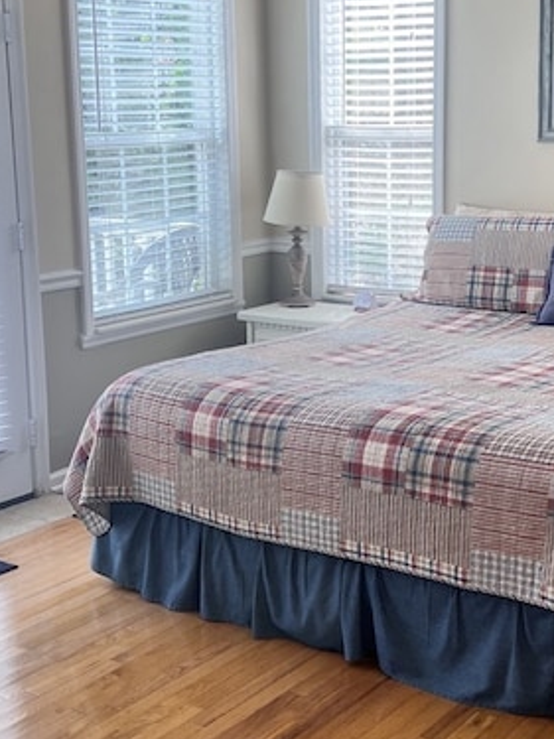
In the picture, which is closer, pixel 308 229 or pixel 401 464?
pixel 401 464

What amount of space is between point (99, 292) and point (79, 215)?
35 cm

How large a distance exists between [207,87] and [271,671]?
2.96m

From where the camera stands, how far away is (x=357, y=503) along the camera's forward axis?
3202 millimetres

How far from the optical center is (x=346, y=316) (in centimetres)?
537

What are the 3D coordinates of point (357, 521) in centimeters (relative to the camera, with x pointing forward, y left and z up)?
(321, -21, -40)

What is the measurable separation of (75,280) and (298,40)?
5.46ft

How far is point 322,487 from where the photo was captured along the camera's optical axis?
3.27 metres

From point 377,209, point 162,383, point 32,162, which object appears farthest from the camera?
point 377,209

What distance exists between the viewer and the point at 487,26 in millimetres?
5034

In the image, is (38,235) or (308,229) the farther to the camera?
(308,229)

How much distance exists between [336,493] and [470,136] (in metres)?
2.45

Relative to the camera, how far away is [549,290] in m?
4.47

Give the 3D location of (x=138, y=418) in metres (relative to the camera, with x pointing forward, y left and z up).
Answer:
(3.70, 0.41, -0.15)

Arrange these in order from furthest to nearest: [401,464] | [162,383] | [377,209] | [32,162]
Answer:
1. [377,209]
2. [32,162]
3. [162,383]
4. [401,464]

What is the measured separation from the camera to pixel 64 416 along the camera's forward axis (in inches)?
195

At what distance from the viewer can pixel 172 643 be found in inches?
139

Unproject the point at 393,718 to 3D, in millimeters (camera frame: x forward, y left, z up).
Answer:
(3058, -291, -864)

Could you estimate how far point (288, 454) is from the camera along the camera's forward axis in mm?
3330

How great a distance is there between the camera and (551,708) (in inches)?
118

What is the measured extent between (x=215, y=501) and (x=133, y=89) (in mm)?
2212

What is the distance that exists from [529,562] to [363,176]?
3.00 m

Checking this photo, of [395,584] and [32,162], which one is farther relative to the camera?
[32,162]
